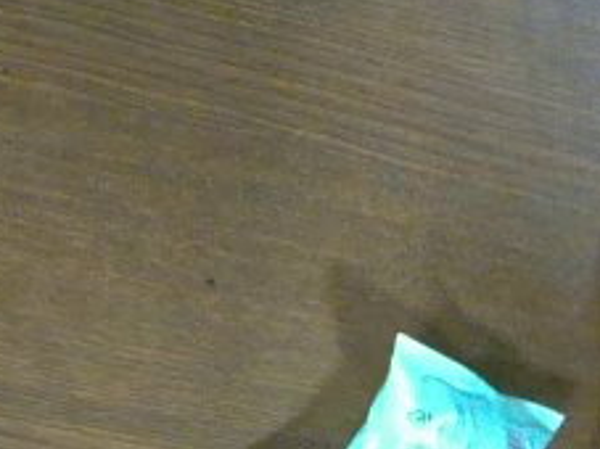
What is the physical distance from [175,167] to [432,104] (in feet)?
0.397

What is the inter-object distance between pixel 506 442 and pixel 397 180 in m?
0.122

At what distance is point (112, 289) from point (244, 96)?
0.344 feet

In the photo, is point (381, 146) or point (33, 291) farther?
point (381, 146)

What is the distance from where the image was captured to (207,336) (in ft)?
1.227

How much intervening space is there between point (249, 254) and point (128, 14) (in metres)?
0.121

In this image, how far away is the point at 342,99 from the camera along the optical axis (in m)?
0.400

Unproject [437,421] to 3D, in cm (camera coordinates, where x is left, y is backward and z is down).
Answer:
(-5.3, -35.3, 7.9)

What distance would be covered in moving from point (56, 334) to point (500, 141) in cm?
21.9

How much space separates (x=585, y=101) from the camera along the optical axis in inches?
16.77

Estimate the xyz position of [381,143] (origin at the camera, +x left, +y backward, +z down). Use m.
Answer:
(-0.035, -0.402, -0.036)

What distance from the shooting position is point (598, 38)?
0.431 m

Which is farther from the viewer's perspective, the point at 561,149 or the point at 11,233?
the point at 561,149

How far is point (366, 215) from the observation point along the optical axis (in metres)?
0.397

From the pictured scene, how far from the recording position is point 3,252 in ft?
1.176

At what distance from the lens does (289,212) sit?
389mm

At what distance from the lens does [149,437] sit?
0.363 metres

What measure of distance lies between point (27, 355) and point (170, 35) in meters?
0.156

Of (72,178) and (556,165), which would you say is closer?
(72,178)

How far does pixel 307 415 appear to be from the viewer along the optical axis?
0.380m

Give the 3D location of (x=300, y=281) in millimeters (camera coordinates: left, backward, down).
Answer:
(1, -386, 25)
